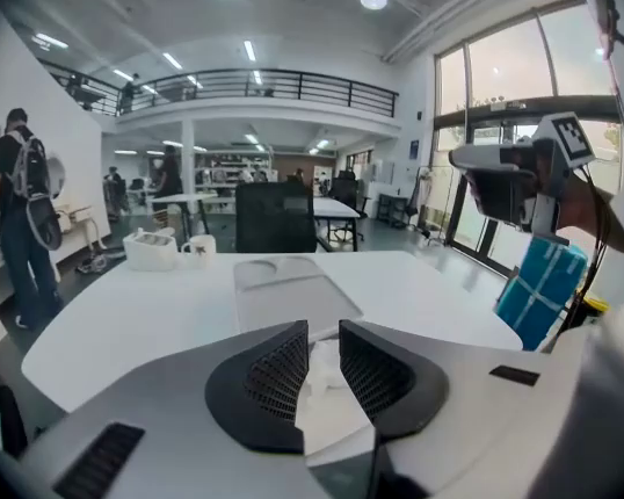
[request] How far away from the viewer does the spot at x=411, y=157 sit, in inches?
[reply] 134.8 in
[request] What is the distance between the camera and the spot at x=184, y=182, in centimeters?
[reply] 352.9 cm
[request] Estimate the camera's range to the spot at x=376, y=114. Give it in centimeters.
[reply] 339.6 cm
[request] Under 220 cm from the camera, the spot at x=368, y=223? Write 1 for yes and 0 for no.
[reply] 0
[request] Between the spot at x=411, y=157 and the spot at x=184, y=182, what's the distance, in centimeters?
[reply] 544.7 cm
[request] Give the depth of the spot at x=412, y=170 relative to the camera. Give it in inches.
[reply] 135.8 in
